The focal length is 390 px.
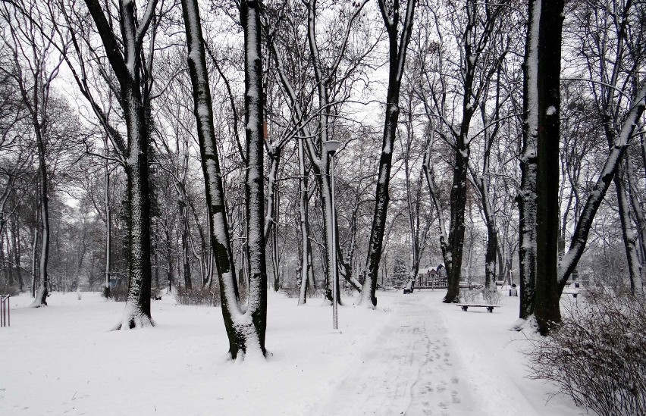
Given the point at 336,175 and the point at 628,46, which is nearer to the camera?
the point at 628,46

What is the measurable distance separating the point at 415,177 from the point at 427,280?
13.2m

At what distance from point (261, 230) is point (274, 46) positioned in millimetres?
9901

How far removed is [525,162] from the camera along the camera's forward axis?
9352mm

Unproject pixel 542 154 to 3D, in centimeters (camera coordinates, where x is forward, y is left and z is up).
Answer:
(720, -408, 100)

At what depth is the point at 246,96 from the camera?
6.60 meters

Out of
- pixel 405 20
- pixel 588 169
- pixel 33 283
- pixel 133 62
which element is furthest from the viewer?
pixel 588 169

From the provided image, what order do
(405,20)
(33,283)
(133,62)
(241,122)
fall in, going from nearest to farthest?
(133,62) < (405,20) < (241,122) < (33,283)

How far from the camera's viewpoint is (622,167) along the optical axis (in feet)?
57.9

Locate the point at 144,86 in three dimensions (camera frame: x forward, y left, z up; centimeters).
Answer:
(1160, 535, 364)

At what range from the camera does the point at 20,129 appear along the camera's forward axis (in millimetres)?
18688

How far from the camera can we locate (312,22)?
14984mm

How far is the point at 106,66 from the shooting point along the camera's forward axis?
1597 centimetres

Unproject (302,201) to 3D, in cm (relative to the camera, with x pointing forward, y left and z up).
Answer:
(1842, 96, 32)

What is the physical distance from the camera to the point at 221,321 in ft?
36.9

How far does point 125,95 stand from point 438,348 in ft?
30.7

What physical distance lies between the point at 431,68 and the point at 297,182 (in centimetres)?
1176

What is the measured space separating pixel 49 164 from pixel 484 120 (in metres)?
22.9

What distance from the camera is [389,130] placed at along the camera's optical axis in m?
14.6

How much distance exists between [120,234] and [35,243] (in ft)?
19.1

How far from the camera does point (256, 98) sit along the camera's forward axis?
257 inches

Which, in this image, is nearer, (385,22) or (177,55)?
(385,22)
